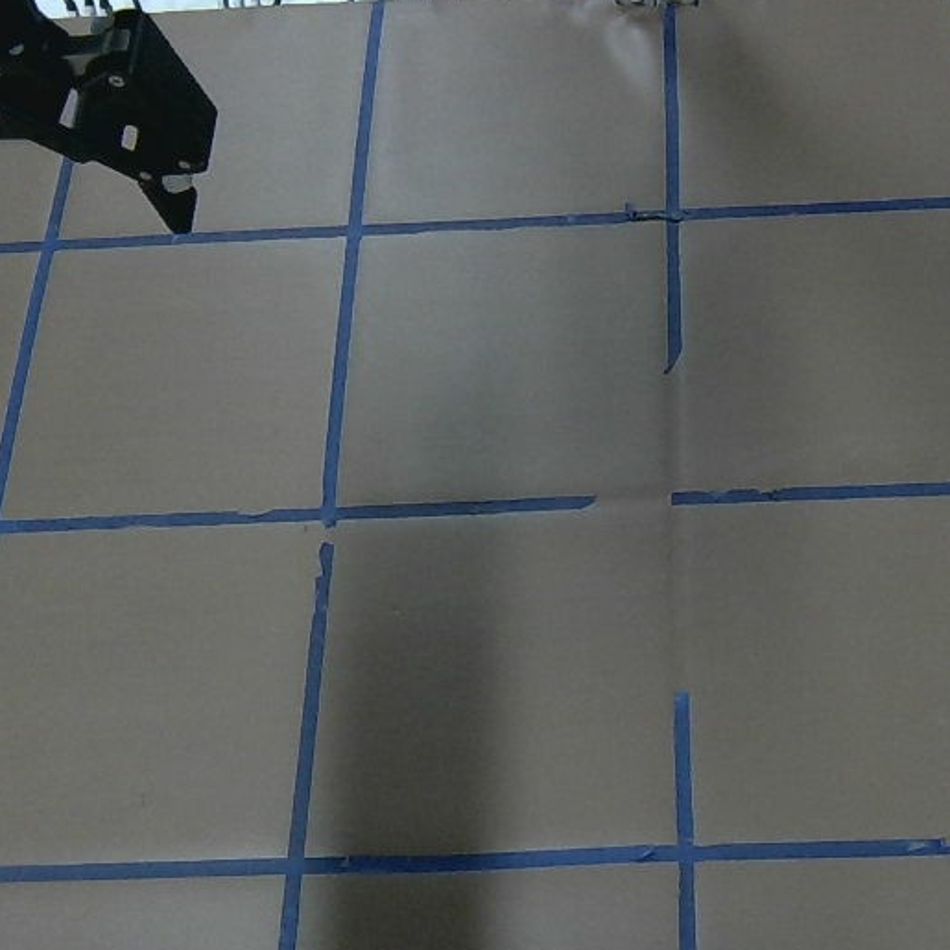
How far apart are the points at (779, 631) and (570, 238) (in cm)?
35.3
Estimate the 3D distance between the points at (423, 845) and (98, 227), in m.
0.558
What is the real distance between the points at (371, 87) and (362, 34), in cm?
6.8
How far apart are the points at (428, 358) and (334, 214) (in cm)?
15.5
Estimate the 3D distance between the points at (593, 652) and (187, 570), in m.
0.288
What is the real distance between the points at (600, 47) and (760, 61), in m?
0.131
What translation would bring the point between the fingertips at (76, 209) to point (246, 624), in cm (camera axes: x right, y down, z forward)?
-3.3, 20.0, 33.0
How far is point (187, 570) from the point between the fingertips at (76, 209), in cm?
39.1
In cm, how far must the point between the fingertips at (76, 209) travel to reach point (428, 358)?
41.2
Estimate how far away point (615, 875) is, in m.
0.781
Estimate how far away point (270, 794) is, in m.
0.815
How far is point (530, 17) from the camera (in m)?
1.079
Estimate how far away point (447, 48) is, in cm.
106.4
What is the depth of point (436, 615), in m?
0.861
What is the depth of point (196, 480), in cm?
90.9
